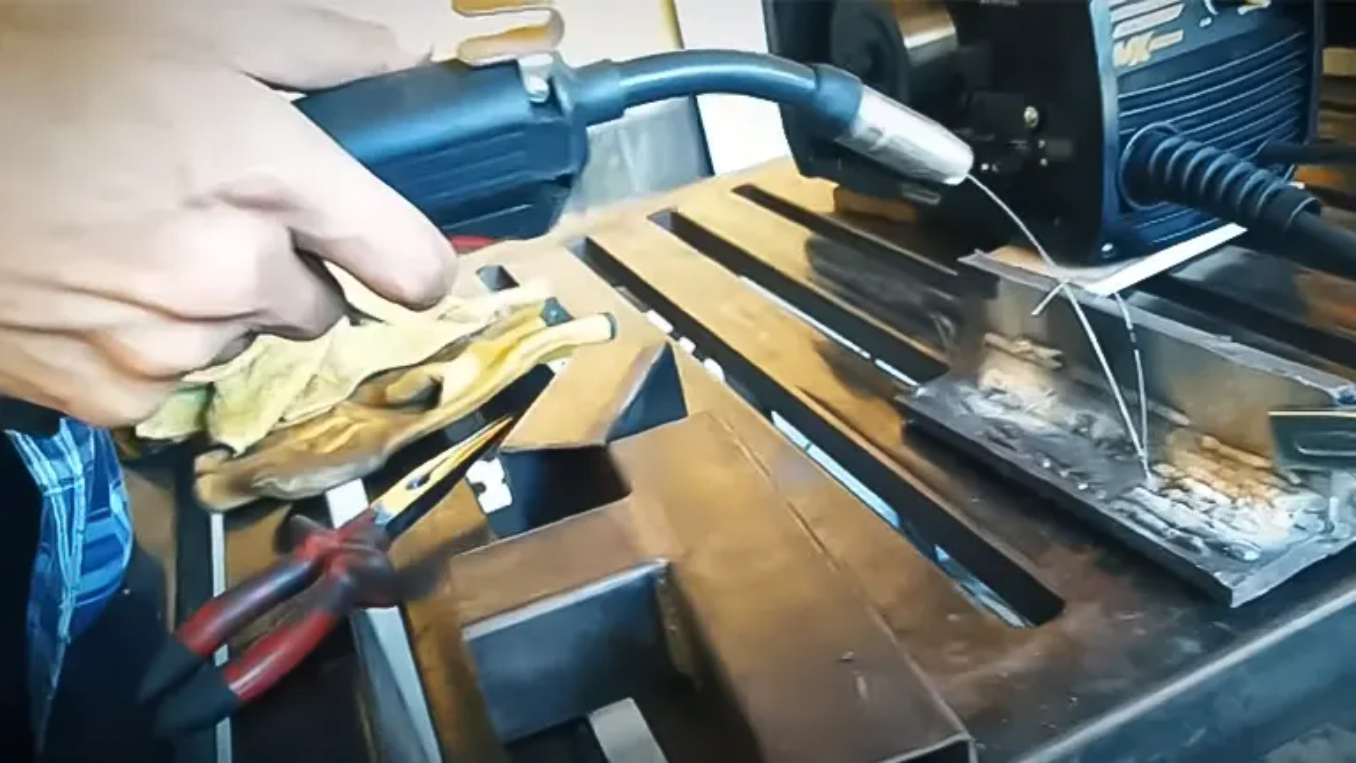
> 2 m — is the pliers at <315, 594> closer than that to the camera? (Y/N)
Y
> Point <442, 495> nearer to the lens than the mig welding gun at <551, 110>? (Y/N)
N
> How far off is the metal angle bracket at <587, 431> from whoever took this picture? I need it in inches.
37.2 in
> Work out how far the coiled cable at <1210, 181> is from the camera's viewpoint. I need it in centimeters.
99.0 cm
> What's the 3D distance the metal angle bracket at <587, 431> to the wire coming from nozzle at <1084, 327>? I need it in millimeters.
230 mm
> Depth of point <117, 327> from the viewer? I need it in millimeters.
756 mm
